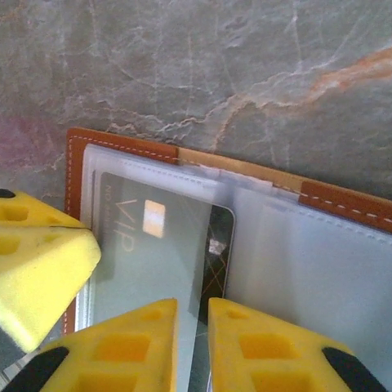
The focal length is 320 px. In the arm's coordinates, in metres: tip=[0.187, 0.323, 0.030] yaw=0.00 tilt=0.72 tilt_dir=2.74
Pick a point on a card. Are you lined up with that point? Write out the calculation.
Card: at (150, 254)
Where the gripper would land if it went straight down: (209, 302)
Offset right in the picture ≈ -0.026 m
Offset up in the picture ≈ 0.009 m
Picture right, in the arm's axes = (cos(yaw), sin(yaw)) = (cos(0.00), sin(0.00)) = (1.000, 0.000)
Picture up, in the arm's axes = (-sin(yaw), cos(yaw)) = (0.000, 1.000)
Move = offset right × picture right + offset up × picture up = -0.026 × (1.000, 0.000) + 0.009 × (0.000, 1.000) = (-0.026, 0.009) m
Target = tip + move = (0.187, 0.323) + (-0.026, 0.009) = (0.161, 0.332) m
Length of the move = √((-0.026)² + 0.009²) = 0.028 m
Lined up (within 0.02 m)? 0.028 ≥ 0.02, so no
